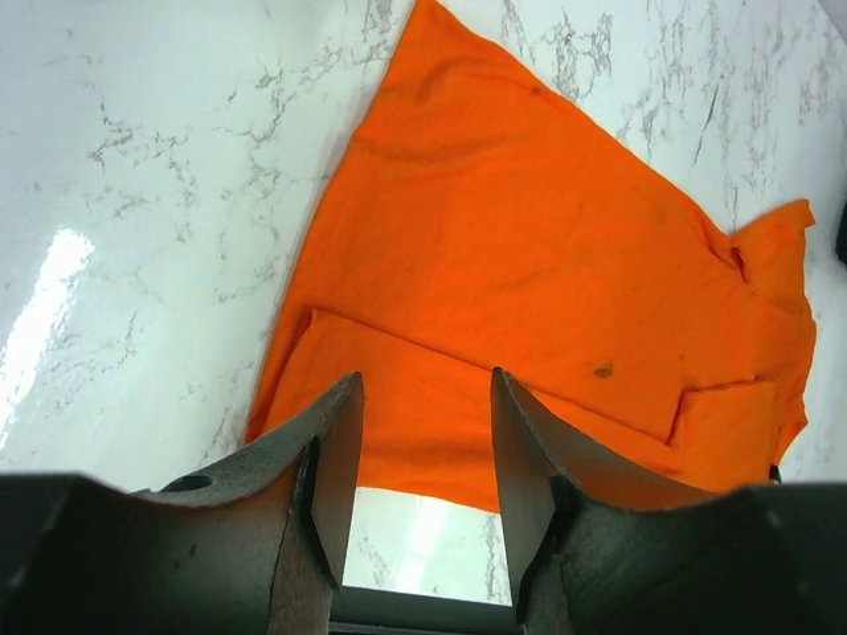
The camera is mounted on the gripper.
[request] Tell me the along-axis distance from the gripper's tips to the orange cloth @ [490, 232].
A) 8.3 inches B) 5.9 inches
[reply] A) 8.3 inches
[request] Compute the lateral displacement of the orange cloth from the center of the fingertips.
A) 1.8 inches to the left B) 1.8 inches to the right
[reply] B) 1.8 inches to the right
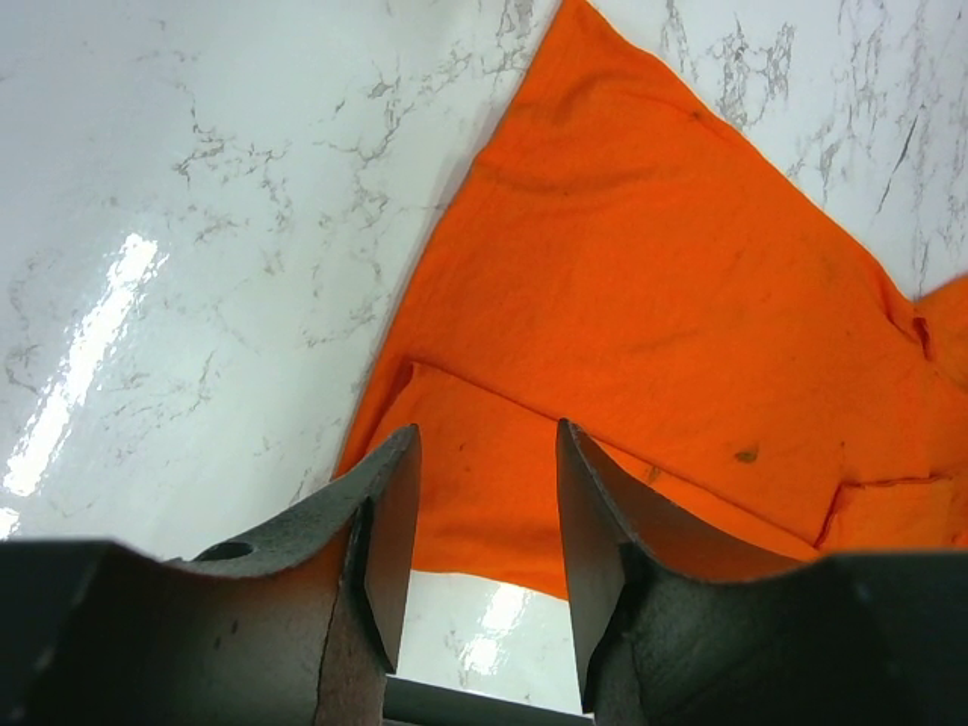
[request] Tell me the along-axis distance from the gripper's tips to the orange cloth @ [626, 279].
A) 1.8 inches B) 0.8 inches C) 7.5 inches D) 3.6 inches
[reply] C) 7.5 inches
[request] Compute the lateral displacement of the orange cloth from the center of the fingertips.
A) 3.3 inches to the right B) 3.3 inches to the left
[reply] A) 3.3 inches to the right
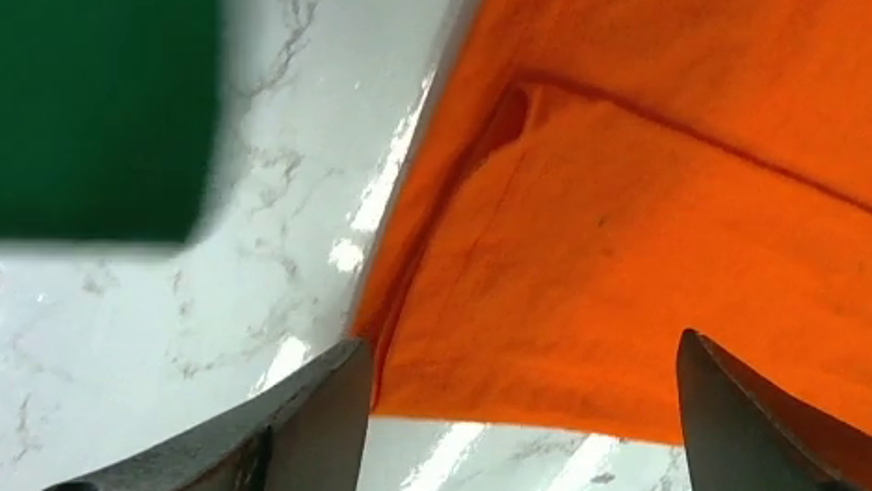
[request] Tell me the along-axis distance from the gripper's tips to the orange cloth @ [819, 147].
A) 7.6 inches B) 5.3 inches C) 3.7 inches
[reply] C) 3.7 inches
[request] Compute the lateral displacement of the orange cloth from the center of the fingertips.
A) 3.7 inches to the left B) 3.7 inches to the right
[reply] B) 3.7 inches to the right
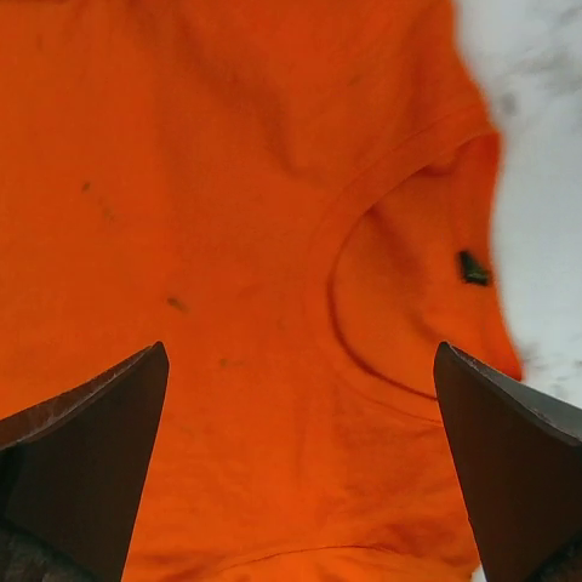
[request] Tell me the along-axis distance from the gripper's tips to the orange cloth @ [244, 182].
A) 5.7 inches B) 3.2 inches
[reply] A) 5.7 inches
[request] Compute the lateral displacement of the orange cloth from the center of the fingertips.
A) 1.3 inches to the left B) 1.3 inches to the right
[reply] A) 1.3 inches to the left
